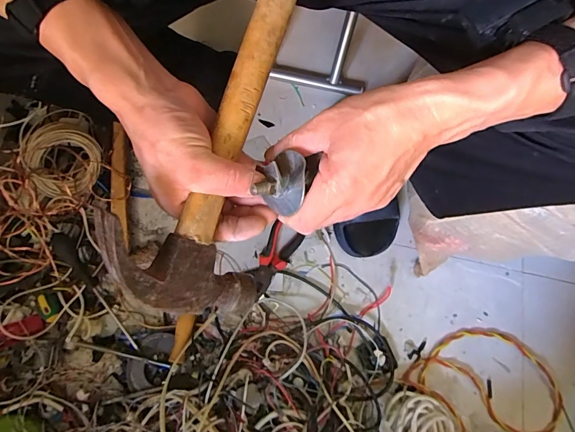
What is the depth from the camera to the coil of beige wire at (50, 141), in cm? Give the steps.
Opposite edges: (19, 158), (101, 158)
Real size parallel to the image plane: about 13.5 cm
Size in pixels = 101 - 19 = 82 px
Focal length: about 370 px
Depth = focal length * real size / size in pixels = 370 * 13.5 / 82 = 60.9 cm
